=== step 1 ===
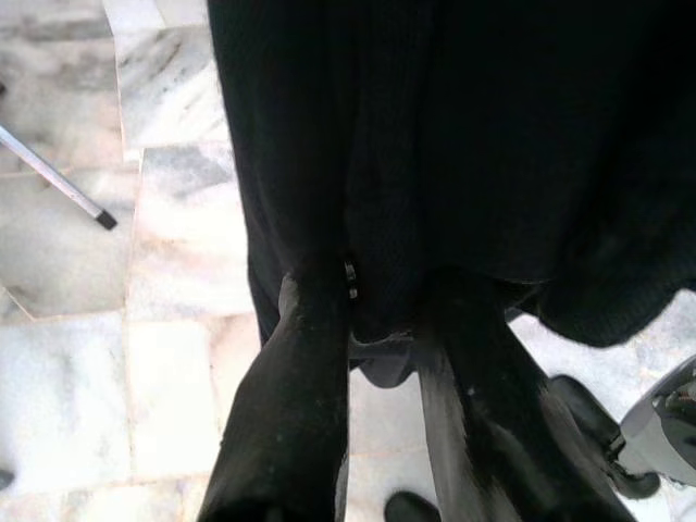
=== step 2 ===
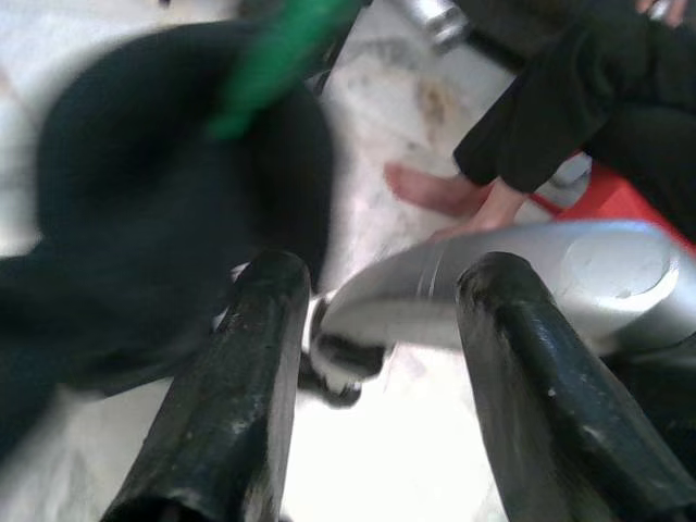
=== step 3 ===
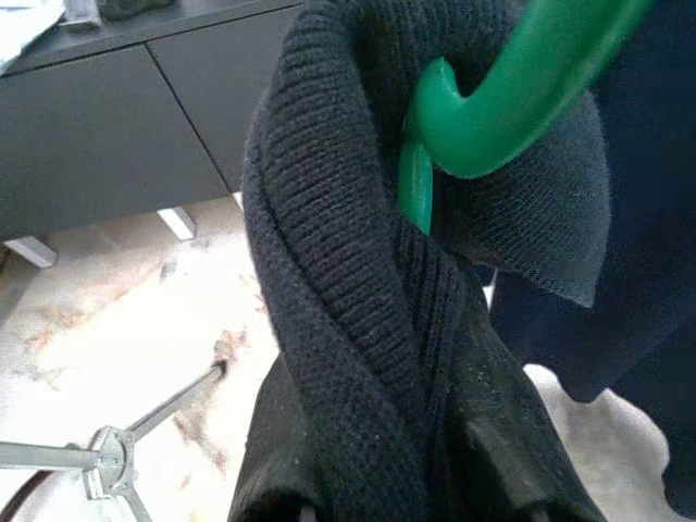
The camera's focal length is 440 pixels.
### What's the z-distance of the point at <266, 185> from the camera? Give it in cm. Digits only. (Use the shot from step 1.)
9.2

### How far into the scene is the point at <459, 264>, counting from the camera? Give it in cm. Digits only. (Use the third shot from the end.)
8.8

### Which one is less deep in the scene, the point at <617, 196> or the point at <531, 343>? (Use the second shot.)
point at <531, 343>

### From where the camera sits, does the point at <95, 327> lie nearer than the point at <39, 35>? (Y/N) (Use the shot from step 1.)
Y

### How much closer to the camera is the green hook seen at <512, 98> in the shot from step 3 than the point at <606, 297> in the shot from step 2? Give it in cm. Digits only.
17.5

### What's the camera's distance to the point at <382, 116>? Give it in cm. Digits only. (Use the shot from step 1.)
7.1

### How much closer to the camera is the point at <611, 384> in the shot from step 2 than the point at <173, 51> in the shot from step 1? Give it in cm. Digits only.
85.8

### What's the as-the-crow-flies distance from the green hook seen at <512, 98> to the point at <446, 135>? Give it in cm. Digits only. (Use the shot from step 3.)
1.0

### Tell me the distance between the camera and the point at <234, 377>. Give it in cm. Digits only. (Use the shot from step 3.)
85.0

